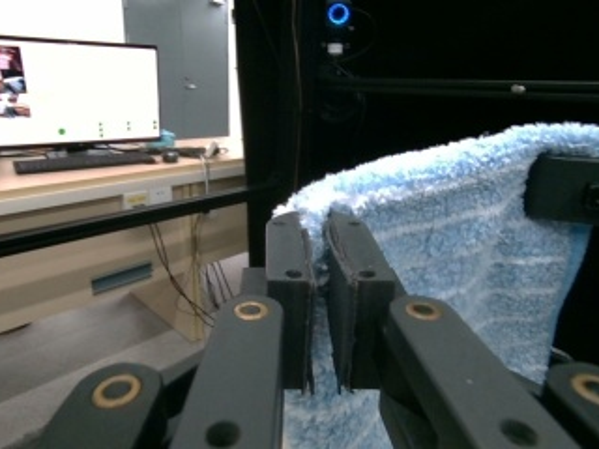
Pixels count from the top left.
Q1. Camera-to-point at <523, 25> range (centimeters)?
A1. 93.8

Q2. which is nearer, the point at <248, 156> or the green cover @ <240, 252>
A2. Not in frame.

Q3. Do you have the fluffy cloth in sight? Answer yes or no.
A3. Yes.

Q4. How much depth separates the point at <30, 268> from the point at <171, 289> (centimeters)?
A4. 52.4

